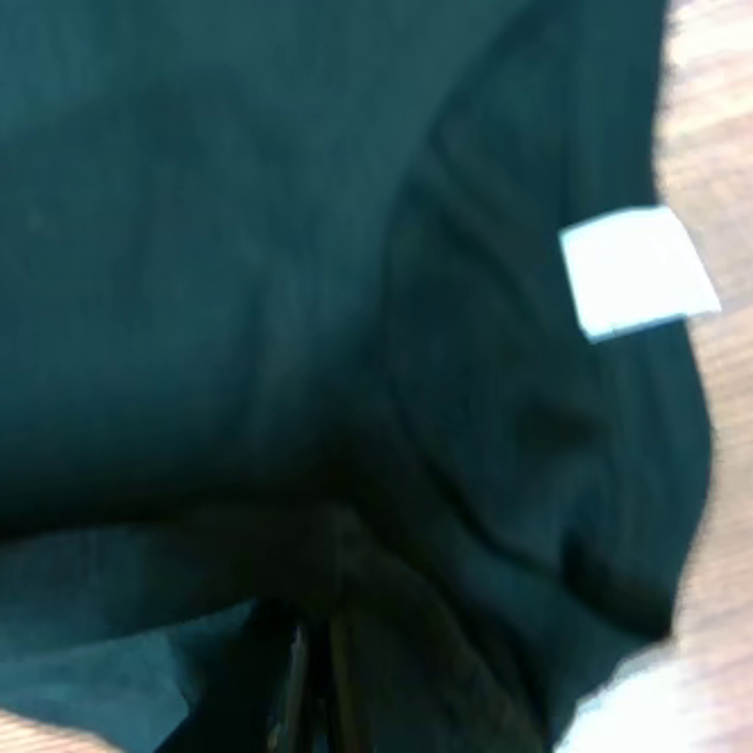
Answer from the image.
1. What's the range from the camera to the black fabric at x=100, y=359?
That's 22.7 cm.
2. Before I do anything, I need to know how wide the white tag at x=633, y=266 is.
3.4 cm, roughly.
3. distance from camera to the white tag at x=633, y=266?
20.2 cm from the camera.
